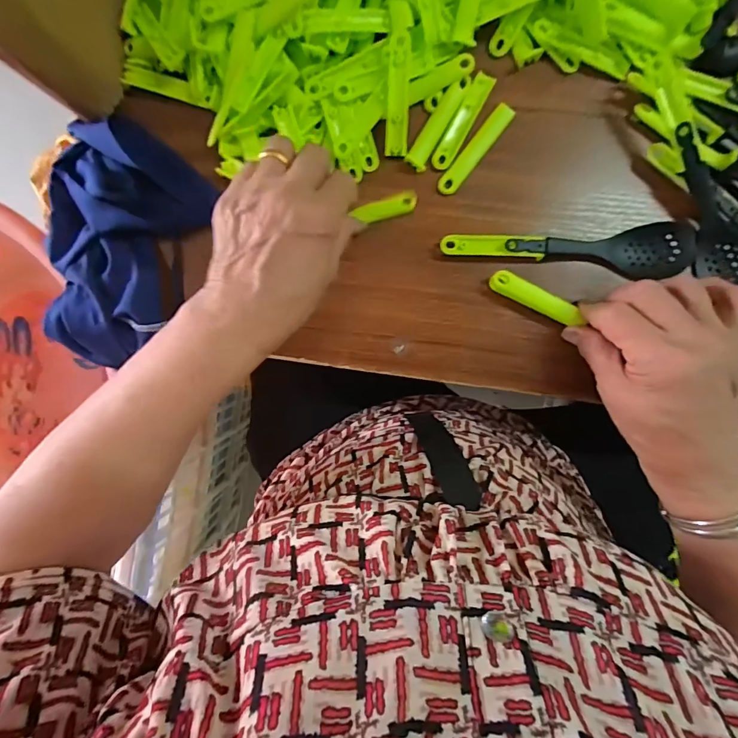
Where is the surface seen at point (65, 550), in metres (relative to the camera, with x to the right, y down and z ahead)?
(-0.190, 0.114, 0.259)

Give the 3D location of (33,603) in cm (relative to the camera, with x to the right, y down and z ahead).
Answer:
(-17.1, 11.9, 21.0)

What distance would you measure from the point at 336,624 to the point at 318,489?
139 millimetres

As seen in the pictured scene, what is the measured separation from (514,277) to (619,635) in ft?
0.735

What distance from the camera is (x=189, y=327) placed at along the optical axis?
24.9cm

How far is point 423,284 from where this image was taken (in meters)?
0.321

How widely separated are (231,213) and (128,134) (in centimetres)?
14.1

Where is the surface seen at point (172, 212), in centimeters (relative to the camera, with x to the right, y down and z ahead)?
(-15.4, -12.3, 32.4)

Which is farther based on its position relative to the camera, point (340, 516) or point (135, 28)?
point (135, 28)

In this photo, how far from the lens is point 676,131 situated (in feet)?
0.920

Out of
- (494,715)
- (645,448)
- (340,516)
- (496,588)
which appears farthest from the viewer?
(645,448)

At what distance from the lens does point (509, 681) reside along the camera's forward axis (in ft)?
0.526

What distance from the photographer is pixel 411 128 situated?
0.318 metres

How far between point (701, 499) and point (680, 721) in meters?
0.140

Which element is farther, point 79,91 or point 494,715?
point 79,91

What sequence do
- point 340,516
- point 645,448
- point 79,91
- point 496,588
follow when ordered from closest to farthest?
point 496,588, point 340,516, point 645,448, point 79,91

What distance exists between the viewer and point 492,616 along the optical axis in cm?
18.1

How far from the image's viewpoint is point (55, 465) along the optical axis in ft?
0.782

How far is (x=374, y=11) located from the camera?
29.2 centimetres

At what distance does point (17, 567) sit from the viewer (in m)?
0.242

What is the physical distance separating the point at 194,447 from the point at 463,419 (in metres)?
0.554

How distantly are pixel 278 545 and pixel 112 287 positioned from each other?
0.791ft

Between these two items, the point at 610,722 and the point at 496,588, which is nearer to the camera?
the point at 610,722
